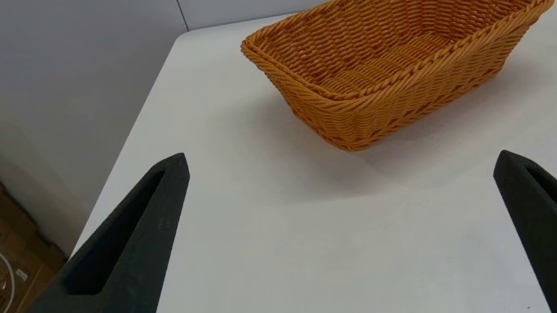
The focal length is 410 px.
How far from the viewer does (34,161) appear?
98.5cm

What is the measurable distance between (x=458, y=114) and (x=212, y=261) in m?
0.29

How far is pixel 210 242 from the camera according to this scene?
0.36 m

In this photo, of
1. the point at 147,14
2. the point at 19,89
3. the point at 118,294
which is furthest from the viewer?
the point at 19,89

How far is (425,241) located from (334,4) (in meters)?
0.30

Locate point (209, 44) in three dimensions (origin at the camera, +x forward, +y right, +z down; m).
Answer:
(0.672, -0.106, -0.176)

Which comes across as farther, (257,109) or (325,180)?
(257,109)

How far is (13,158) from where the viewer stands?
987mm

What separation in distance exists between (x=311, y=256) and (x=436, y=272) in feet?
0.33

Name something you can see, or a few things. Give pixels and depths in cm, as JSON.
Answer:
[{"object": "orange basket", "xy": [399, 51], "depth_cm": 51.9}]

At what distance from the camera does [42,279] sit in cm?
116.5

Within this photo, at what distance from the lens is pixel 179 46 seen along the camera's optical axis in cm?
68.7

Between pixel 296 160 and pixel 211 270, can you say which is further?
pixel 296 160

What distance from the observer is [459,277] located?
0.943ft

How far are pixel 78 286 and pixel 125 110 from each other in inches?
32.55

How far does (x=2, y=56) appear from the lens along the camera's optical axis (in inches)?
31.03

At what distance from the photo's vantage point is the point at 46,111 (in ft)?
2.85

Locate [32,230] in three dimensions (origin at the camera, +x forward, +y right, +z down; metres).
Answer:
(1.152, -0.658, 0.203)
